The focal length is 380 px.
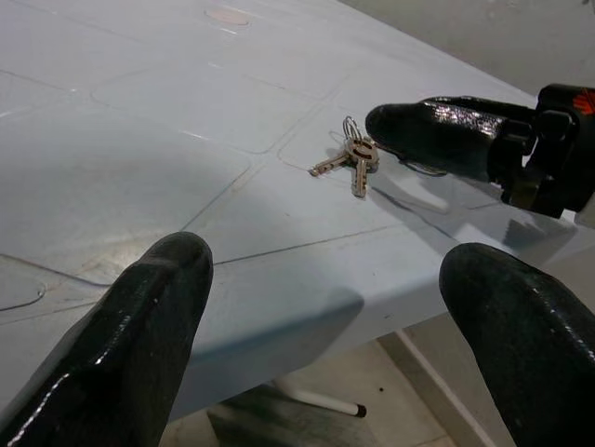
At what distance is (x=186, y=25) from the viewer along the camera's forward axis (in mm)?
370

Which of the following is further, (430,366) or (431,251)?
(430,366)

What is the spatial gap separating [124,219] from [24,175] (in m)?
0.047

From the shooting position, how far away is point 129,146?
0.616 feet

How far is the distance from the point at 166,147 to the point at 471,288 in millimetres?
165

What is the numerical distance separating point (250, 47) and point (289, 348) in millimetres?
322

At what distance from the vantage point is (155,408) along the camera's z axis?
0.222 feet

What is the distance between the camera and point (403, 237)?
19.0 centimetres

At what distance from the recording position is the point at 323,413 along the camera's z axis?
2.777 ft

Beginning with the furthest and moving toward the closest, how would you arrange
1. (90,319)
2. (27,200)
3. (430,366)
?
(430,366) → (27,200) → (90,319)

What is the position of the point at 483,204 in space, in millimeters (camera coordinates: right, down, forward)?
(116, -13, 239)

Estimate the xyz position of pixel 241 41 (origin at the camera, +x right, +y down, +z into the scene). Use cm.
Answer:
(-6.2, -18.5, 37.6)

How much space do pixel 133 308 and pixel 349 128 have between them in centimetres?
23.6

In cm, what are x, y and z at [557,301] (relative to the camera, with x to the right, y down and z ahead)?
(4.7, 1.4, 6.8)

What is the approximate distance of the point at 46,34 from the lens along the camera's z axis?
0.264m

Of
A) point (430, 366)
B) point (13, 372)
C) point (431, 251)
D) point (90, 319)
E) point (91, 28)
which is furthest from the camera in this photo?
point (430, 366)

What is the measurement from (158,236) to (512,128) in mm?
162

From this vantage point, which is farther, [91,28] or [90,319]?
[91,28]

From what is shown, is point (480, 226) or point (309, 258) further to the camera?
point (480, 226)

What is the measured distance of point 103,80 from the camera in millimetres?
234

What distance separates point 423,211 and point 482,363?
5.51 inches

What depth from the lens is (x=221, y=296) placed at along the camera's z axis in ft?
0.440

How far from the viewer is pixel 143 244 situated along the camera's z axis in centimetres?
14.3
